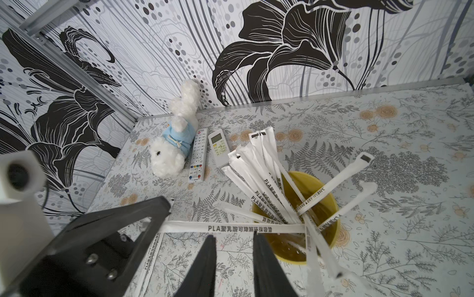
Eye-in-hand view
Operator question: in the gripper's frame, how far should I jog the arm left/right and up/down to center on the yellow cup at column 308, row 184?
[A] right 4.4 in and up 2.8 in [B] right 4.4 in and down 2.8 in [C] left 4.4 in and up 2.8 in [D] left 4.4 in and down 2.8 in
[B] right 4.4 in and down 2.8 in
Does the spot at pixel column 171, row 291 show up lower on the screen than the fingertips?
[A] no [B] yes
[B] yes
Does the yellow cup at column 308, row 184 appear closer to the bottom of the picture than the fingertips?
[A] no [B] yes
[A] no
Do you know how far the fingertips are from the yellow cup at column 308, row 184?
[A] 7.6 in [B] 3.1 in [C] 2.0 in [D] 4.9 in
[A] 7.6 in
